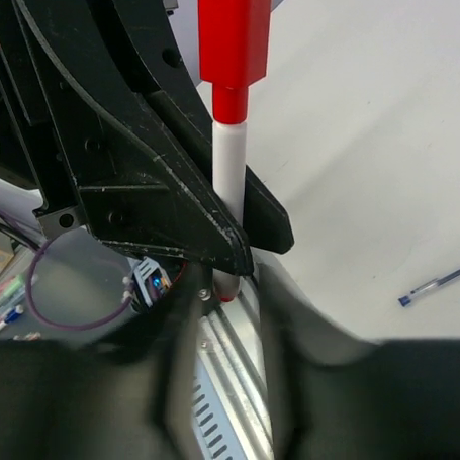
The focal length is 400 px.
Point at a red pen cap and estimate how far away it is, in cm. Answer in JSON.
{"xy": [235, 2], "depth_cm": 7.9}
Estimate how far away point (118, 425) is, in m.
0.05
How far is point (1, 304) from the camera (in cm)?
71.3
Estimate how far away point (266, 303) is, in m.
0.10
